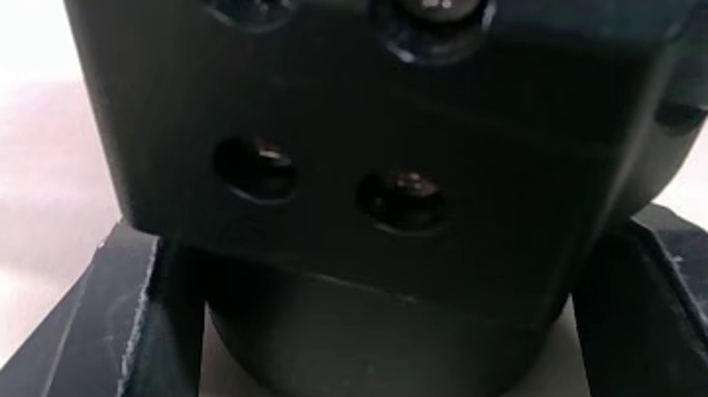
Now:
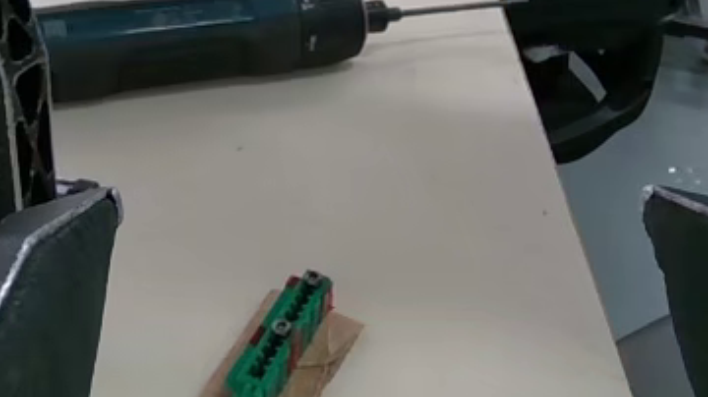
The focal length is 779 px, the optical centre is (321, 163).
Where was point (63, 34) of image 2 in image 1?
out of view
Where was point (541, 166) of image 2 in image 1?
out of view
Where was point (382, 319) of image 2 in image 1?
out of view
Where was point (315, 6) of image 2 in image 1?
out of view
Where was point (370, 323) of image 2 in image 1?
out of view
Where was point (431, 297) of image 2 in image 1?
out of view
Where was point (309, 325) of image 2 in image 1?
out of view
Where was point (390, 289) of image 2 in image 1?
out of view
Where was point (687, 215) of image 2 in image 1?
on the gripper
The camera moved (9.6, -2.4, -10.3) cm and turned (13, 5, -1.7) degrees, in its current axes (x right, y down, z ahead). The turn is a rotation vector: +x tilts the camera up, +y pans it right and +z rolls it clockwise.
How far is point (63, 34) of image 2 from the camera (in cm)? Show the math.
In image 1: out of view, so can't triangulate
Depth ≈ 30.3 cm
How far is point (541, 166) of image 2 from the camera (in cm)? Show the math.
In image 1: out of view, so can't triangulate
Depth ≈ 30.5 cm
